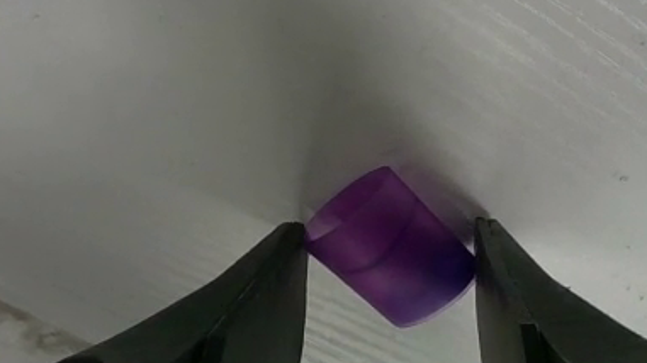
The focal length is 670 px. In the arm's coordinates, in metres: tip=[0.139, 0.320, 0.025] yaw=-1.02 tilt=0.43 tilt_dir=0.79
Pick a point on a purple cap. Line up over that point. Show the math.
Purple cap: pixel (376, 236)
Going straight down, the gripper lands at: (392, 235)
Offset right in the picture ≈ -0.001 m
Offset up in the picture ≈ 0.006 m
Picture right, in the arm's axes = (cos(yaw), sin(yaw)) = (cos(-1.02), sin(-1.02)) = (0.523, -0.852)
Picture up, in the arm's axes = (-sin(yaw), cos(yaw)) = (0.852, 0.523)
Move = offset right × picture right + offset up × picture up = -0.001 × (0.523, -0.852) + 0.006 × (0.852, 0.523) = (0.005, 0.004) m
Target = tip + move = (0.139, 0.320) + (0.005, 0.004) = (0.144, 0.324) m
Length of the move = √(0.005² + 0.004²) = 0.006 m
Lined up to begin with (within 0.02 m)? 0.006 < 0.02, so yes
